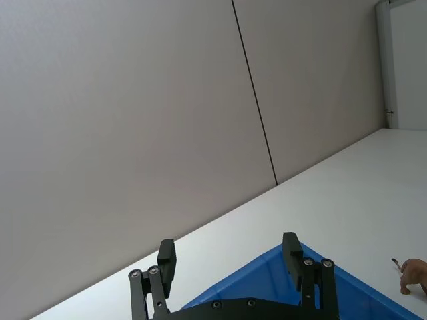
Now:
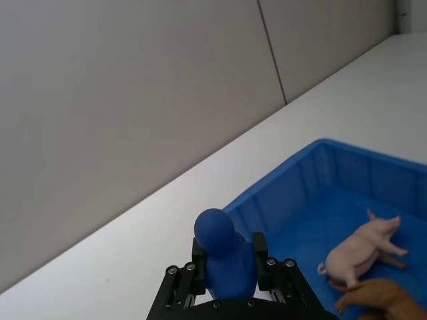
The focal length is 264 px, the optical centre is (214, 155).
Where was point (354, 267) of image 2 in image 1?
out of view
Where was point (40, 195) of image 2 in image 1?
[22, 256]
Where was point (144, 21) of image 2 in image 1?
[149, 105]
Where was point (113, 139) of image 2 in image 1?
[104, 207]
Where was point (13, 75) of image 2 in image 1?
[23, 145]
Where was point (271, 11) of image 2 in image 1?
[266, 102]
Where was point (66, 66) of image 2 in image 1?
[72, 139]
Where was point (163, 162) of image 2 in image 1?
[148, 232]
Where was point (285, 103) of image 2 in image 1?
[276, 184]
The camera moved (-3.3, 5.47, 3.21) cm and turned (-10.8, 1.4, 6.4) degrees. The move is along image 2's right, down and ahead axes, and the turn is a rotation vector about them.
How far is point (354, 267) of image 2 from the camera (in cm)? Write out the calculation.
Same point in image 1: out of view, so can't triangulate
Depth ≈ 22.9 cm
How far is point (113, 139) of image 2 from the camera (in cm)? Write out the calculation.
Same point in image 1: (104, 207)
Lens distortion: small
With the camera's turn undone = (104, 207) rotated by (10.8, -1.4, -6.4) degrees = (103, 169)
Shift in y = 169 - 139 = 30 px
Pixels from centre = 169 - 155 = 14 px
Depth = (focal length · move down - pixels from centre · move ahead) / shift = (264 · 5.47 - 14 · 3.21) / 30 = (1444.08 - 44.94) / 30 = 1399.14 / 30 = 46.6 cm
